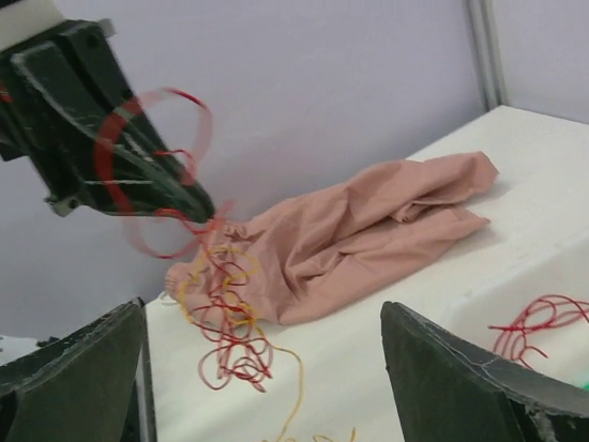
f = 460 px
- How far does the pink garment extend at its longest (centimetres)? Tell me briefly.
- Tip to tip, the pink garment measures about 33.4 centimetres.
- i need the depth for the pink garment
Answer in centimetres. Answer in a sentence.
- The picture puts the pink garment at a depth of 64.6 centimetres.
